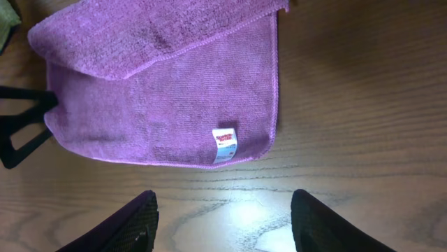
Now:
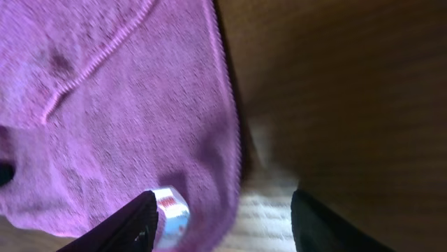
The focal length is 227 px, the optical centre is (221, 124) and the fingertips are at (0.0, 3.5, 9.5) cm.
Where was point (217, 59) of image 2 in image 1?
[273, 63]
